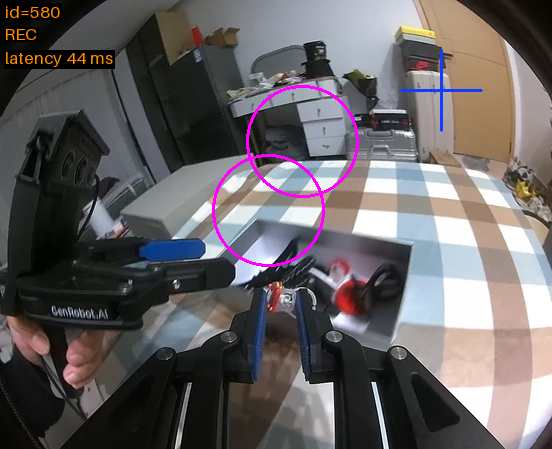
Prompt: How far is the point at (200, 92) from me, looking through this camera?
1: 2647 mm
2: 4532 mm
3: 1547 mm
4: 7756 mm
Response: 3

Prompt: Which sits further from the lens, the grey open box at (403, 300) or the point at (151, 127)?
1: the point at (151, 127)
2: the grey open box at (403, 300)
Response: 1

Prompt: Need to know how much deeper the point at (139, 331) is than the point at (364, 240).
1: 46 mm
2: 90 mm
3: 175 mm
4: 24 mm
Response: 1

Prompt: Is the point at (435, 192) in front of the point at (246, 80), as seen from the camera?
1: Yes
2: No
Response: 1

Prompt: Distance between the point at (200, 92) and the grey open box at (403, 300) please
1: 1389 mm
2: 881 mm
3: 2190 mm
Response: 3

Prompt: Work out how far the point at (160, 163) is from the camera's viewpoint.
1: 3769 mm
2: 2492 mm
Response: 2

